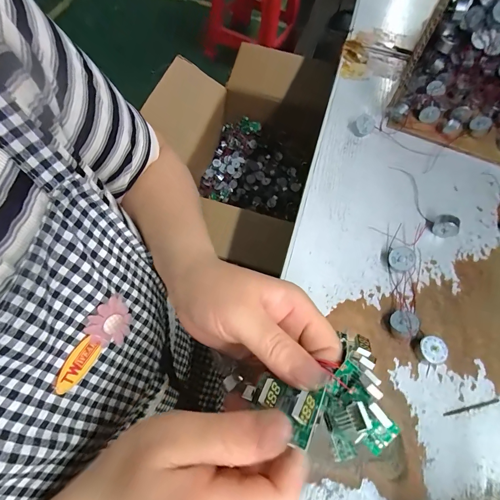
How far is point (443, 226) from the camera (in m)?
0.31
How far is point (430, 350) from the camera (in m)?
0.26
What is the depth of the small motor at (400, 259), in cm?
29.6
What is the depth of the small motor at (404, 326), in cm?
26.9
